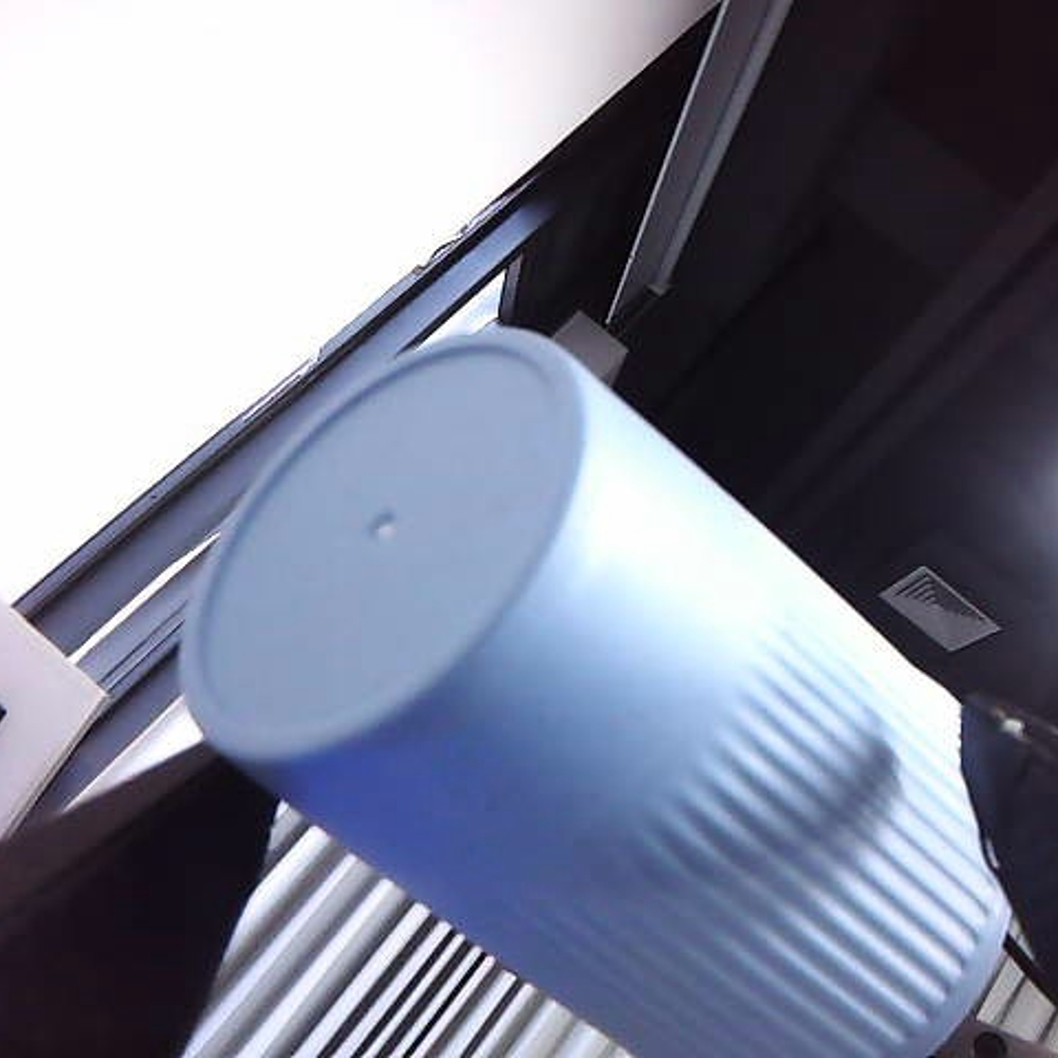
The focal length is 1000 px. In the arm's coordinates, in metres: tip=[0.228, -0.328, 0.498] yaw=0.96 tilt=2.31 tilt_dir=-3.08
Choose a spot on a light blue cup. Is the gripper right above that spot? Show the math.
Light blue cup: at (492, 633)
Spot straight below the gripper: (484, 926)
Gap right in the picture ≈ -0.007 m
Gap up in the picture ≈ -0.041 m, ignoring height (the point only appears above the landing spot because of the viewpoint)
Picture right, in the arm's axes = (cos(yaw), sin(yaw)) = (cos(0.96), sin(0.96)) = (0.574, 0.819)
Picture up, in the arm's axes = (-sin(yaw), cos(yaw)) = (-0.819, 0.574)
Move = gap right × picture right + gap up × picture up = -0.007 × (0.574, 0.819) + (-0.041) × (-0.819, 0.574) = (0.030, -0.029) m
Target = tip + move = (0.228, -0.328) + (0.030, -0.029) = (0.258, -0.357) m
Distance to move = √(0.030² + (-0.029)²) = 0.042 m
Lined up (within 0.02 m)? 0.042 ≥ 0.02, so no
